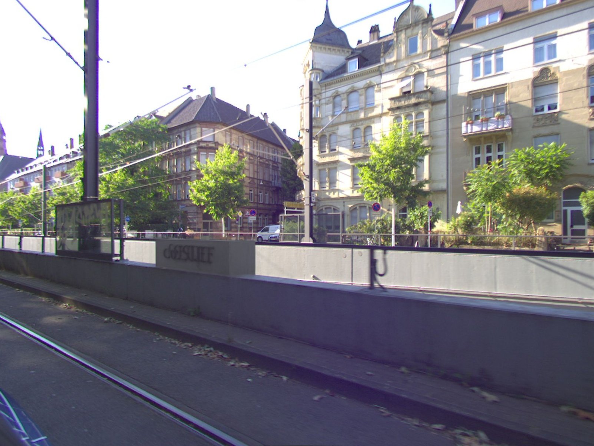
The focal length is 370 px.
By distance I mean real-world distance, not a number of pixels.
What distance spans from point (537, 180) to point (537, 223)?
642 centimetres

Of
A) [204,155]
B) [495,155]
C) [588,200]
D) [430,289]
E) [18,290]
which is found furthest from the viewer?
[204,155]

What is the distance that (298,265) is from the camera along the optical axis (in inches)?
568

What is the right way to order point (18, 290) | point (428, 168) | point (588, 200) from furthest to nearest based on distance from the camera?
point (428, 168)
point (588, 200)
point (18, 290)

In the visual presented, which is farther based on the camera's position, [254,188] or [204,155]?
[254,188]

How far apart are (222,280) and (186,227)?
119ft

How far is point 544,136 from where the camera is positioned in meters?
25.3

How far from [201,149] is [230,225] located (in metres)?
11.1

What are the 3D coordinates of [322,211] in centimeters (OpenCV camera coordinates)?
(255, -112, 3737)

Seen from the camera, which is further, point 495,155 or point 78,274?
point 495,155

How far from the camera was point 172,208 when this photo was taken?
5000cm

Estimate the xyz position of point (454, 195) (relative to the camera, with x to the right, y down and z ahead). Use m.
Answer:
(12.42, -2.11, 28.93)

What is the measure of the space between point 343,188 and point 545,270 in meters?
26.6

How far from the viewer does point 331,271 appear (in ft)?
44.0

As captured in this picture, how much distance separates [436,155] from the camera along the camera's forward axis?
1173 inches

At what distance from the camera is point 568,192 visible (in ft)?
80.7

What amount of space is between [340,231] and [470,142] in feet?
65.5

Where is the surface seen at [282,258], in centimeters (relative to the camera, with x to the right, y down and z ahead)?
(-59, 138, 1492)

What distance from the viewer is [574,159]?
24111 mm

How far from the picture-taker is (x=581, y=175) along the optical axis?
23912 mm

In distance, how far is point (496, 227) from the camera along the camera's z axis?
83.9 ft

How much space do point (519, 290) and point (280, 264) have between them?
8467 millimetres
